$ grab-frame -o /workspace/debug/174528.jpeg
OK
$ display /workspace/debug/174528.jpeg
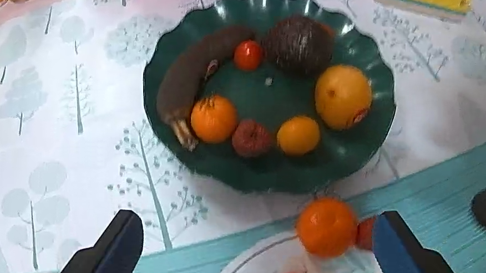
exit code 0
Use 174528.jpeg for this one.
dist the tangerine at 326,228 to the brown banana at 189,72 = 7.0 in
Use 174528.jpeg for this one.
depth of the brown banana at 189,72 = 11.8 in
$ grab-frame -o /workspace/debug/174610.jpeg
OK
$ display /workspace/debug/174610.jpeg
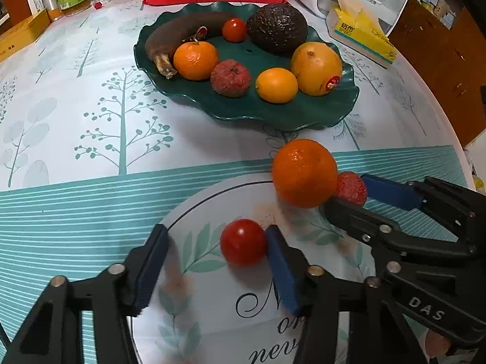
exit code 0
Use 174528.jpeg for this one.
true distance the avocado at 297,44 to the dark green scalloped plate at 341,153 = 4.1 in
